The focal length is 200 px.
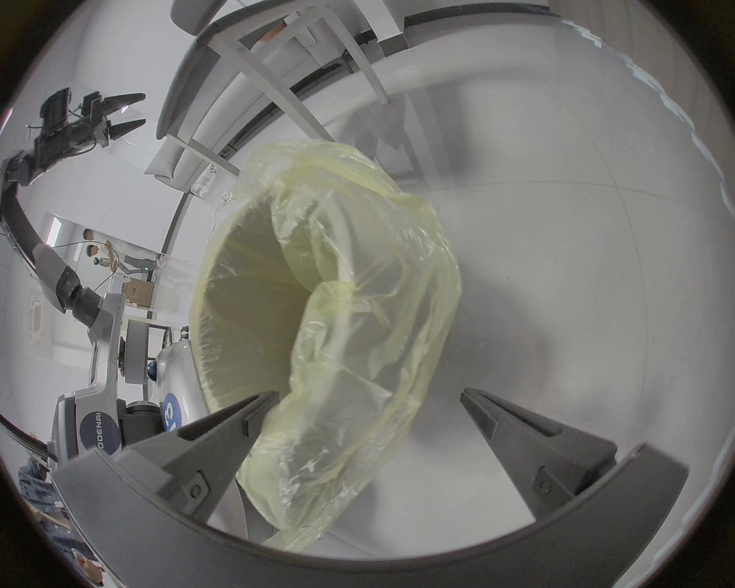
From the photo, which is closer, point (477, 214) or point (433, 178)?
point (477, 214)

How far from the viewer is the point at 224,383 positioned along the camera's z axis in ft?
0.571

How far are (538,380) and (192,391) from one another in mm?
500

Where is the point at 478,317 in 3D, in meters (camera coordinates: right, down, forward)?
(0.166, 0.033, 0.270)

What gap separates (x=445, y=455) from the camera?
243mm

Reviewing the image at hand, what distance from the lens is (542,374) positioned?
0.207 m

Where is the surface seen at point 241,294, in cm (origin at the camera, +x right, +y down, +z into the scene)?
(-15.1, 0.0, 21.5)

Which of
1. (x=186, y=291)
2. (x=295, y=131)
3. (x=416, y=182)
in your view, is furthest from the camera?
(x=186, y=291)

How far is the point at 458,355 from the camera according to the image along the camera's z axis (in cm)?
27.3

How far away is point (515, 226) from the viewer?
0.265 meters

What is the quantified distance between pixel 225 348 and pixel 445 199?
413mm

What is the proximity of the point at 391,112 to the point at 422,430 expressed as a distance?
790 mm

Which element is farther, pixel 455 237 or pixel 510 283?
pixel 455 237

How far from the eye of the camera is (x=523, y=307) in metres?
0.240

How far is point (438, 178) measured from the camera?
349 mm

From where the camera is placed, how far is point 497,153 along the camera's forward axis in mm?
296

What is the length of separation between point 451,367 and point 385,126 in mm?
622

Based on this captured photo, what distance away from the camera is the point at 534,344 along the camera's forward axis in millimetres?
222

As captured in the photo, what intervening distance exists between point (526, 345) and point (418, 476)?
0.268m

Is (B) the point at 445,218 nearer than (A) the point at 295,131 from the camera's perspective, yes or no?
Yes

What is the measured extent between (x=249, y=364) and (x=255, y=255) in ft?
0.426

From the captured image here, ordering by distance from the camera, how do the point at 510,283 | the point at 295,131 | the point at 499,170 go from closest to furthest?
the point at 510,283
the point at 499,170
the point at 295,131

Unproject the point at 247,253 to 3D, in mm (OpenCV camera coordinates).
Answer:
(-143, -50, 214)
